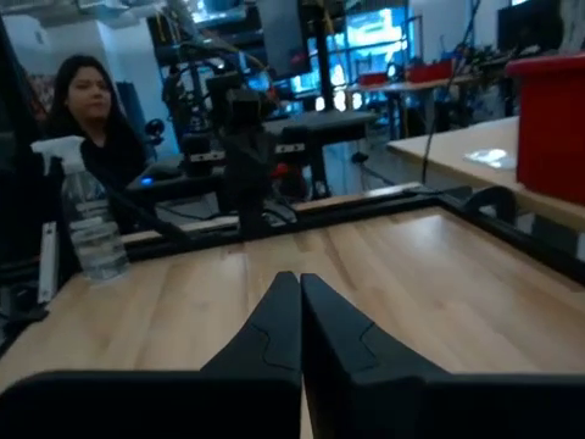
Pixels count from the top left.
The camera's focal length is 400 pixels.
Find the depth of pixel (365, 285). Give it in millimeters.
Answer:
550
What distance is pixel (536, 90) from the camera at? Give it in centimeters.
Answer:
62.2
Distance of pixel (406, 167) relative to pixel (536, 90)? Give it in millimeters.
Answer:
561
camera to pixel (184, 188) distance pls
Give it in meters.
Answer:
1.148
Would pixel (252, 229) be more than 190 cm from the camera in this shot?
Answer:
no
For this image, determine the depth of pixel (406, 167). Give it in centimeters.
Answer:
118.0
